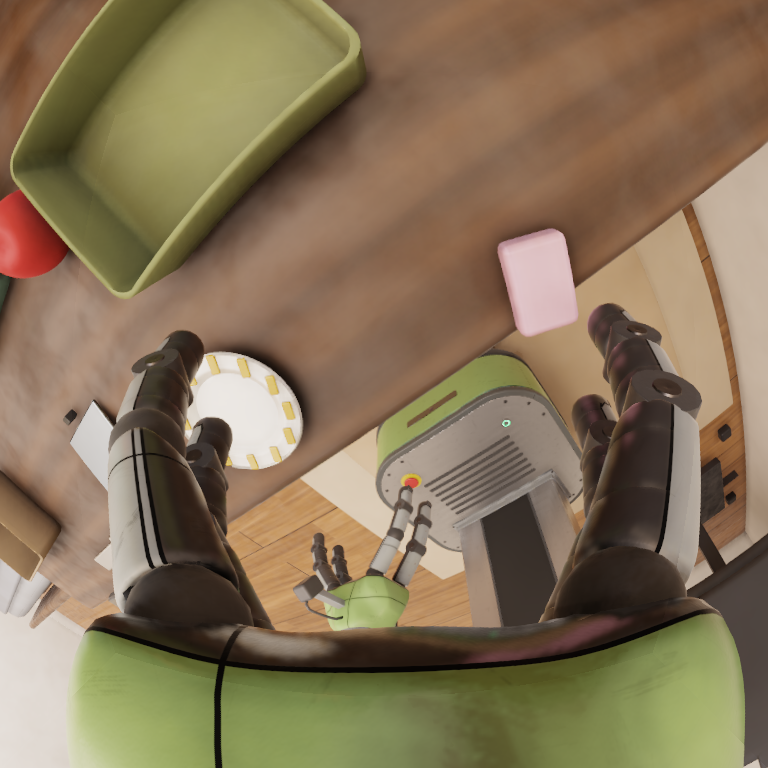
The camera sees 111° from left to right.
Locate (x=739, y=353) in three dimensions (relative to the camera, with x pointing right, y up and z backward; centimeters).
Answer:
(120.4, 10.3, -96.5)

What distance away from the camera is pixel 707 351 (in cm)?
98.7

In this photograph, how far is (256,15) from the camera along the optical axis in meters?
0.108

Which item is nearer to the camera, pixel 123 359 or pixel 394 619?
pixel 123 359

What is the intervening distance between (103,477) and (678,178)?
1.296 feet

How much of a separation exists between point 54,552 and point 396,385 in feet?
1.489

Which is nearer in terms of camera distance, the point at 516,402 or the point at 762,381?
the point at 516,402

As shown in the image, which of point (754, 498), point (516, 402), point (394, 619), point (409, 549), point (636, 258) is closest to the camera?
point (394, 619)

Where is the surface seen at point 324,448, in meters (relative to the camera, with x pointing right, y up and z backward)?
(-0.034, -0.037, -0.224)

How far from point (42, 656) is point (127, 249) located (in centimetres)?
417.7

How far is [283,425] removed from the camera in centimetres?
20.6

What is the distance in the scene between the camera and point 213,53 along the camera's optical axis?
116mm

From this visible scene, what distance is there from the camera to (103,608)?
2076mm

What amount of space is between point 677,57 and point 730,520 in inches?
95.72

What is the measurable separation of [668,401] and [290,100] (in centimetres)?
16.5

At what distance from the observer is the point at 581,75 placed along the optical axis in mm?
121

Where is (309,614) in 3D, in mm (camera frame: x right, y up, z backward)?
(-384, -1187, -1788)

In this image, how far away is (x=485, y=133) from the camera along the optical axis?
139 millimetres

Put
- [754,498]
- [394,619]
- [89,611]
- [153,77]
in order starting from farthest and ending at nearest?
[89,611] → [754,498] → [394,619] → [153,77]

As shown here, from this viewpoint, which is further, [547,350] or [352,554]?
[352,554]

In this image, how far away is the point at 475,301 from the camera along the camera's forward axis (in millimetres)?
179

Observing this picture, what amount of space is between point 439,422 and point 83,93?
0.787m

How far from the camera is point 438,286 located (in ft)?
0.575
